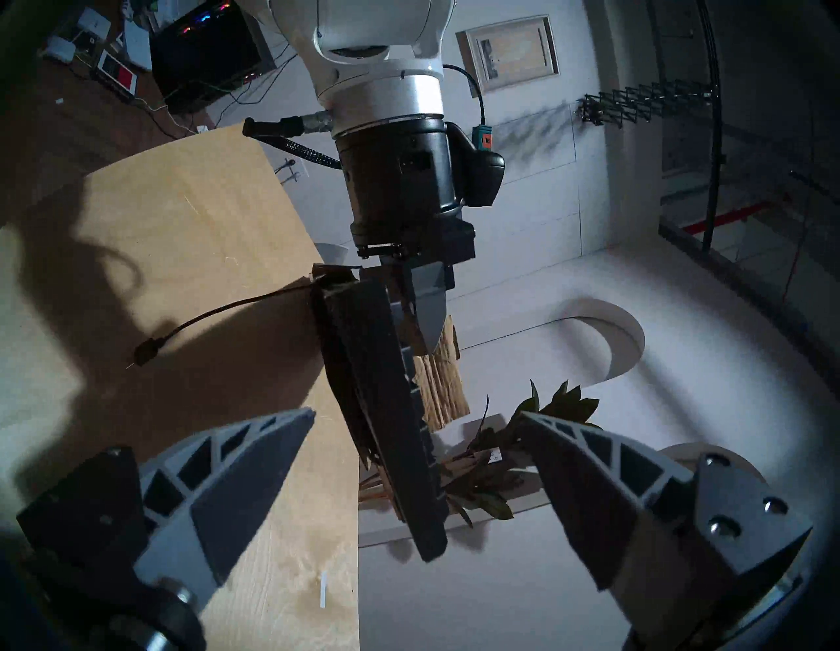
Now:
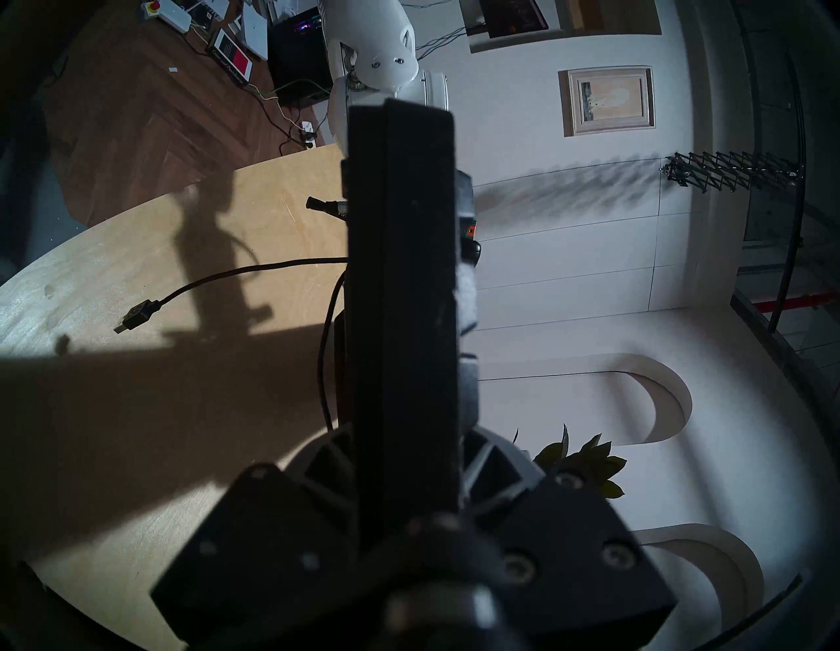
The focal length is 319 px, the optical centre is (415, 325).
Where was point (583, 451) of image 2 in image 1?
[554, 400]
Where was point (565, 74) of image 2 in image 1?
[463, 35]
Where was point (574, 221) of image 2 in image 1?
hidden
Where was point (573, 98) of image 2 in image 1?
[474, 58]
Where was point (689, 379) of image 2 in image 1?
[635, 310]
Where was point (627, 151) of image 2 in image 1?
[536, 103]
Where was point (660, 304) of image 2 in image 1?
[591, 246]
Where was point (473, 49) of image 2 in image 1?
hidden
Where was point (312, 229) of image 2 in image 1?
[224, 221]
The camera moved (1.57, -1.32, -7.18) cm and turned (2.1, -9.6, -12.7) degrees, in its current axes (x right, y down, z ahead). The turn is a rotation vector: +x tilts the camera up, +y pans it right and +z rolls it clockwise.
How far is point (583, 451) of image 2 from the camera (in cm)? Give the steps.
Same point in image 1: (554, 400)
Lens distortion: too large to triangulate
Depth by eye ~ 138.0 cm
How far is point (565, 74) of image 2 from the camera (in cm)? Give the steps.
Same point in image 1: (463, 35)
Lens distortion: too large to triangulate
Depth by eye ~ 164.3 cm
